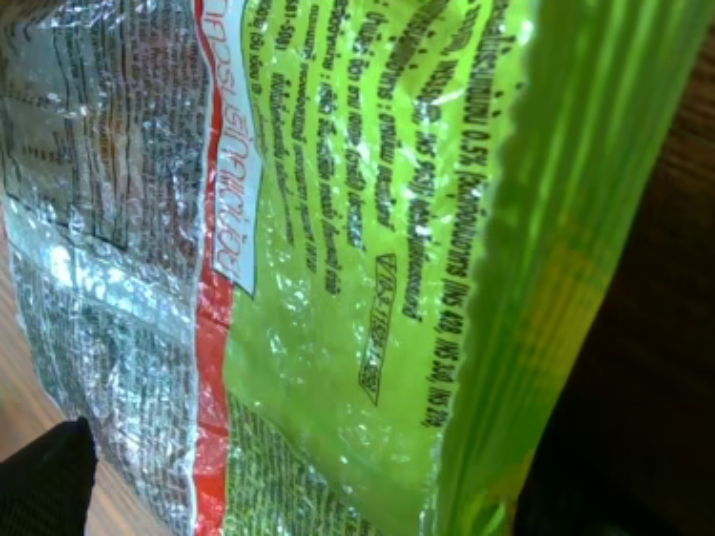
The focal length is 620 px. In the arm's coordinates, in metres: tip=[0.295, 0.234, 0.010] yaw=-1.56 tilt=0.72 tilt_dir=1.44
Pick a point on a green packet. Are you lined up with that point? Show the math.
Green packet: at (328, 123)
Spot straight below the gripper: (298, 452)
Offset right in the image: about 0.007 m
Offset up in the image: about 0.052 m
Image right, in the arm's axes = (cos(yaw), sin(yaw)) = (cos(-1.56), sin(-1.56)) = (0.011, -1.000)
Image up, in the arm's axes = (-sin(yaw), cos(yaw)) = (1.000, 0.011)
Move = offset right * image right + offset up * image up = 0.007 * (0.011, -1.000) + 0.052 * (1.000, 0.011) = (0.052, -0.006) m
Target = tip + move = (0.295, 0.234) + (0.052, -0.006) = (0.347, 0.228) m
Length of the move = sqrt(0.052^2 + (-0.006)^2) = 0.052 m
Lined up (within 0.02 m)? 0.052 >= 0.02, so no
